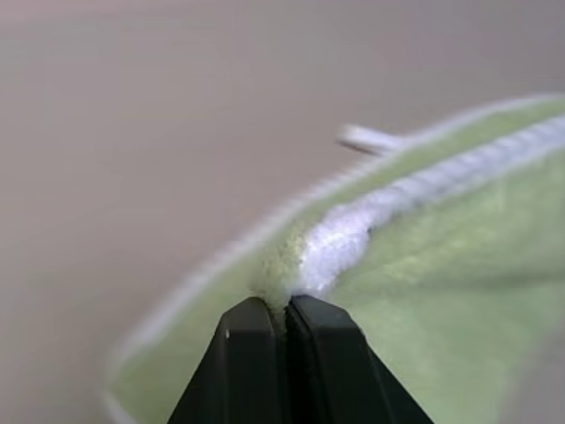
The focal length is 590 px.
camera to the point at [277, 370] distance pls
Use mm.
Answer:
~71 mm
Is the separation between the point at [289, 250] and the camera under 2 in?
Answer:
no
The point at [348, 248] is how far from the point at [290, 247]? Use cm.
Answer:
~1.2 cm
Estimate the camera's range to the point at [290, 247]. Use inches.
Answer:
~3.9 in
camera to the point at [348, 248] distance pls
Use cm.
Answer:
~10.5 cm
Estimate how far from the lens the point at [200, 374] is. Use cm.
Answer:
~7.3 cm
